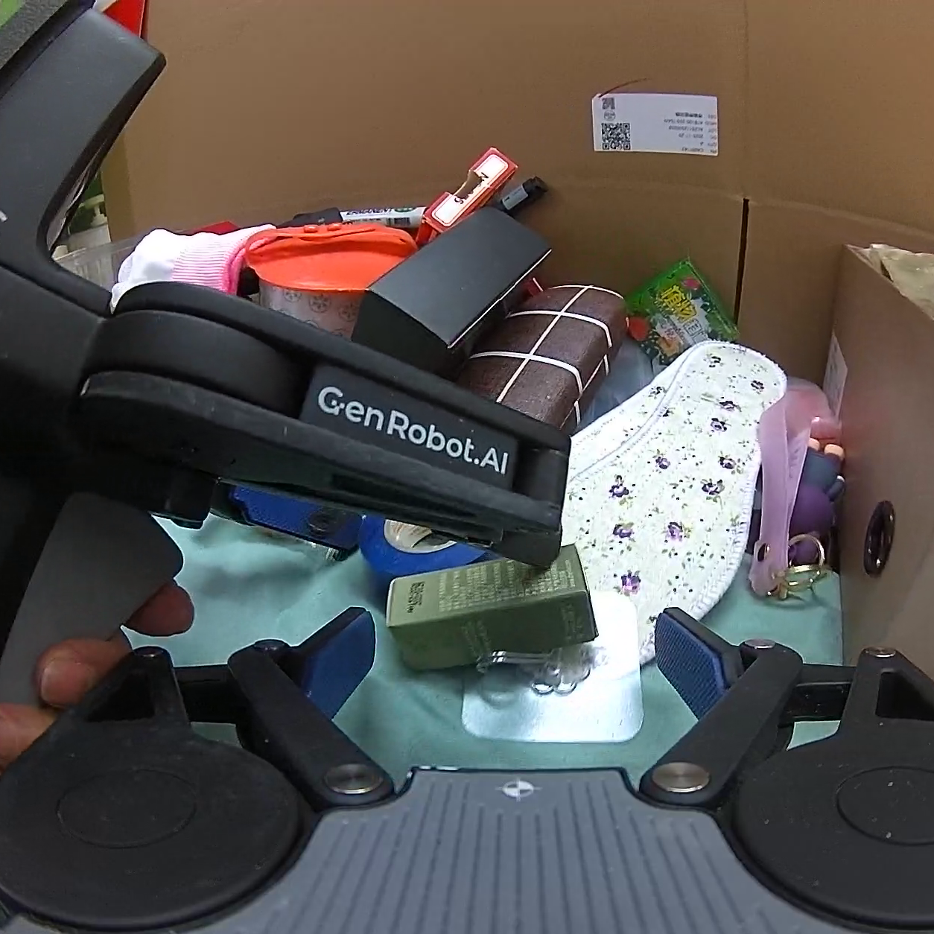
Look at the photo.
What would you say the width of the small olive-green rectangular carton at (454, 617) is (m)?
Around 0.027 m
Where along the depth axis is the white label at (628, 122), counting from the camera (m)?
Around 0.294 m
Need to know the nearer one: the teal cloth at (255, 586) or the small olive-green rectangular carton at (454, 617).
The small olive-green rectangular carton
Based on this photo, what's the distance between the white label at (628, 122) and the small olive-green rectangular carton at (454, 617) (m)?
Around 0.314 m
